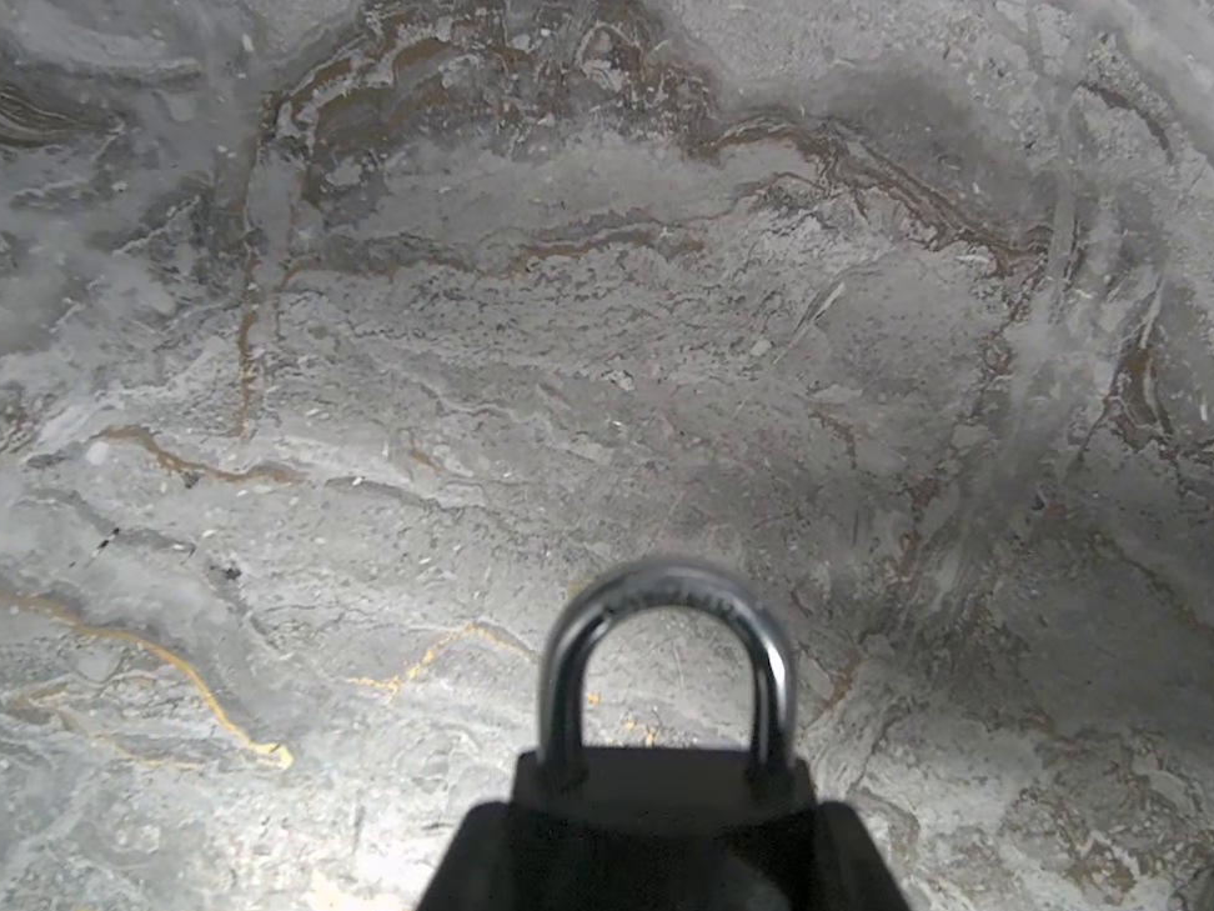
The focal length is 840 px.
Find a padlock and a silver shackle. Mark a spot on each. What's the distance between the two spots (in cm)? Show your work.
Padlock: pixel (658, 839), depth ≈ 8.0 cm
Silver shackle: pixel (658, 582), depth ≈ 8.4 cm
Offset in the image plane ≈ 2.2 cm
Depth offset = 8.4 − 8.0 = 0.4 cm
Straight-line distance = √(offset in the image plane² + depth offset²) = √(2.2² + 0.4²) = 2.2 cm
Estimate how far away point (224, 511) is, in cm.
20.5
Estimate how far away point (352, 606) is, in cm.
21.1
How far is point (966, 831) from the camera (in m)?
0.25
